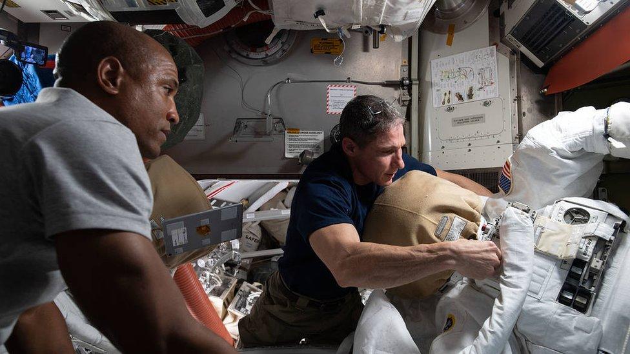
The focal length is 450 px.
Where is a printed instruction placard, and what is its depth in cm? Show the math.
Location: (465, 77)
Opposite edges: (431, 90), (496, 66)
Apparent span = √((496 − 431)² + (90 − 66)²) = 69 px
Physical span ≈ 34.1 cm
Distance = focal length × physical span / apparent span = 450 × 34.1 / 69 = 222.4 cm
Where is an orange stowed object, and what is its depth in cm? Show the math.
Location: (199, 301)
Opposite edges: (177, 267), (232, 345)
Apparent span = √((232 − 177)² + (345 − 267)²) = 95 px
Physical span ≈ 35.3 cm
Distance = focal length × physical span / apparent span = 450 × 35.3 / 95 = 167.2 cm
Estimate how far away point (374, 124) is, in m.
1.282
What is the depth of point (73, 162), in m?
0.618
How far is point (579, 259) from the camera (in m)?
1.024
